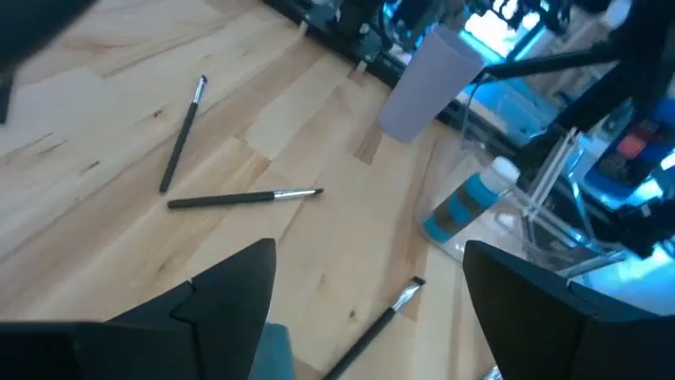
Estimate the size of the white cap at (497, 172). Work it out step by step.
Physical size ≈ 2.5 cm
Endpoints: (490, 165), (510, 187)
Size in the image = sqrt((510 - 490)^2 + (187 - 165)^2) = 30 px
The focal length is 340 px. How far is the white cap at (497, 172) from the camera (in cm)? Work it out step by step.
Distance = focal length * physical size / size in the image = 340 * 2.5 / 30 = 28.3 cm
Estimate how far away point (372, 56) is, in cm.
53.1
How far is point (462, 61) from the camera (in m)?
0.368
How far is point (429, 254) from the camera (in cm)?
34.5
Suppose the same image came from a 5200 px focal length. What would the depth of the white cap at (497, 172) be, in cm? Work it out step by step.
Distance = focal length * physical size / size in the image = 5200 * 2.5 / 30 = 433.3 cm
